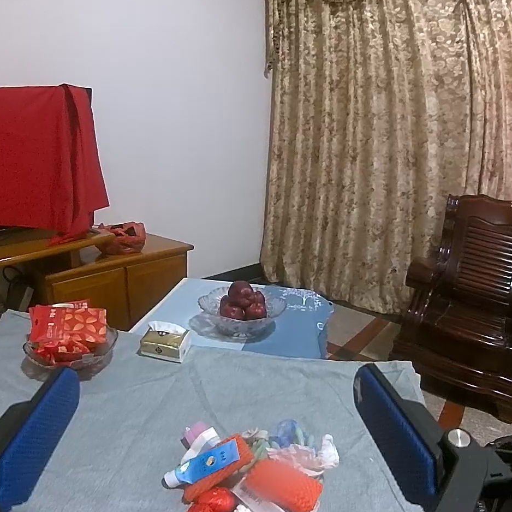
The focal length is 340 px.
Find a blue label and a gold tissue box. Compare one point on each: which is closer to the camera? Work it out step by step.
Blue label: at (198, 467), depth ≈ 45.8 cm
Gold tissue box: at (164, 343), depth ≈ 82.1 cm
Depths: 45.8 < 82.1
Closer to the camera: blue label
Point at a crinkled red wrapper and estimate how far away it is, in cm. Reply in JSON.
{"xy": [209, 511], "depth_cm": 38.4}
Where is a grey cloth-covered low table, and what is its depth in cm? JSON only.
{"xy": [128, 410], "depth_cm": 64.0}
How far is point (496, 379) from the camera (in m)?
1.07
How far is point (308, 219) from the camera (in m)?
2.58
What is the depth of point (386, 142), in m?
2.03
